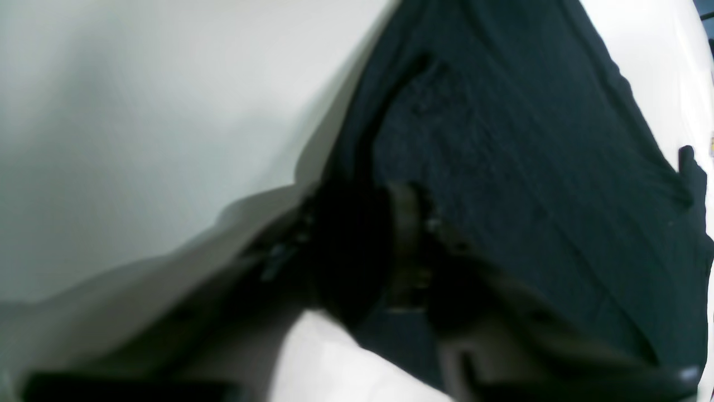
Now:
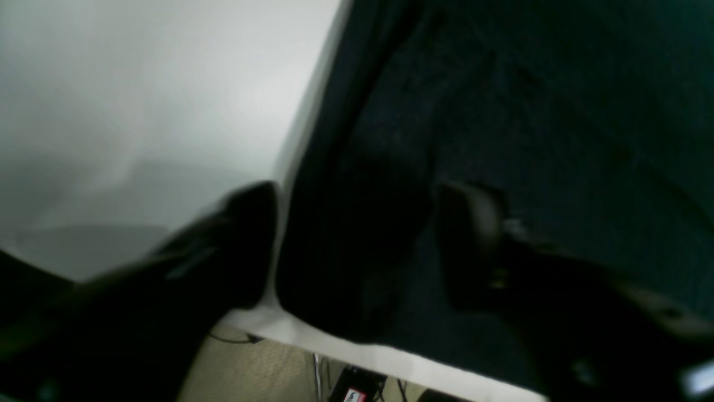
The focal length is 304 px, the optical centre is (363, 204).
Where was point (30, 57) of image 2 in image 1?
out of view
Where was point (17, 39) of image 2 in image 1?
out of view
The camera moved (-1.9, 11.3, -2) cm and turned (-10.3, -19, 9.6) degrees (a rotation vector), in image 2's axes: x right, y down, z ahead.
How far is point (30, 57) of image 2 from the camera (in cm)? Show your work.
Same point in image 1: out of view, so can't triangulate
Depth by eye ≈ 11.5 cm
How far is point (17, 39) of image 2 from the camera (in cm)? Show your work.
Same point in image 1: out of view, so can't triangulate
Depth by eye ≈ 11.3 cm
